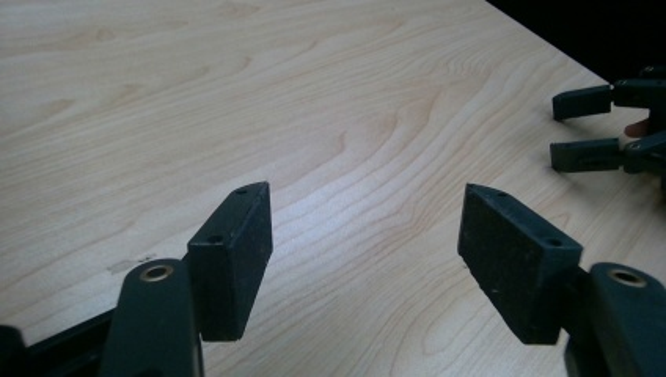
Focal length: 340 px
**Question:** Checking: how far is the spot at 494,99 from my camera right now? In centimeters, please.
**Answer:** Approximately 29.7 centimeters.

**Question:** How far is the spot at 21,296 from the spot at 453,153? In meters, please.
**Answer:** It's about 0.246 meters.

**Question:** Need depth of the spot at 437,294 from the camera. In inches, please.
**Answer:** Maybe 7.0 inches.

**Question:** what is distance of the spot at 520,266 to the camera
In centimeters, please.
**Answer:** Approximately 7.5 centimeters.

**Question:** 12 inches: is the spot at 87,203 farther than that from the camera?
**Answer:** No

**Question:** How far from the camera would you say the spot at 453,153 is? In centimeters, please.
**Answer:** It's 24.3 centimeters away.

